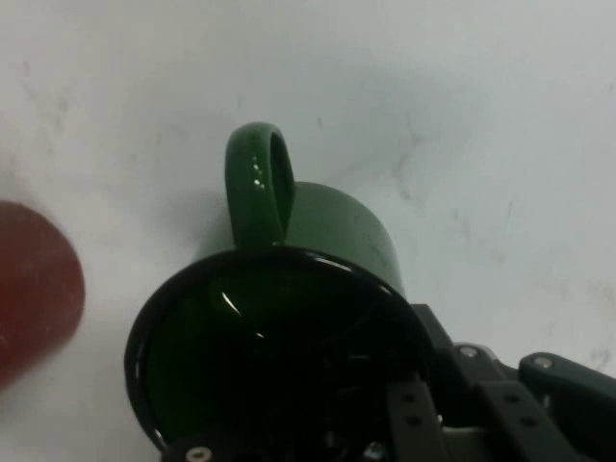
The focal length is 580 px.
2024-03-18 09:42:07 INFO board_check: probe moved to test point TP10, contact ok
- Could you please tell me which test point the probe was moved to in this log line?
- The probe was moved to test point TP10.
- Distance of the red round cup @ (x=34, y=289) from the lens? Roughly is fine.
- From the lens, the red round cup @ (x=34, y=289) is about 0.26 metres away.
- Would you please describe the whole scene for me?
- A green mug with a dark rim is seen from above on a whitish surface that has smudges and scuffs. Black mechanical parts with metal screws reach in from the bottom right, overlapping the mug. A red rounded object is partly visible at the left edge.
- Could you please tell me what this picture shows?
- It shows a shiny green mug with a handle on a pale, marked surface, with black gripper parts in front of it and a red rounded object at the left edge.
